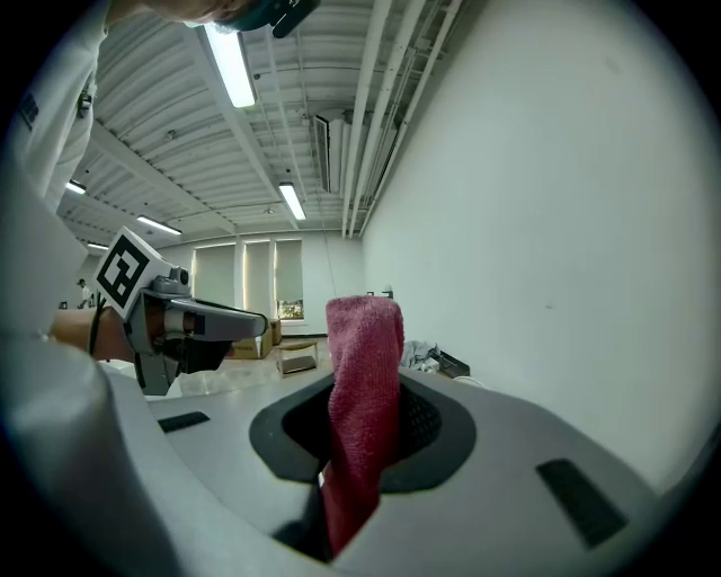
**Question:** the depth at the spot at pixel (279,197)? Use a full sentence.
**Answer:** The photo places the spot at pixel (279,197) at a depth of 2.58 m.

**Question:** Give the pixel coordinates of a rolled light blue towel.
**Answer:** I don't see the rolled light blue towel anywhere in the frame.

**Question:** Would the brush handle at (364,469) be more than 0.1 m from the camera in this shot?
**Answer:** The camera can't see the brush handle from here.

**Question:** If I'm looking through this camera, how far away is the cloth at (363,394)? Use a full sentence.
**Answer:** In this image, the depth of the cloth at (363,394) is roughly 0.07 m.

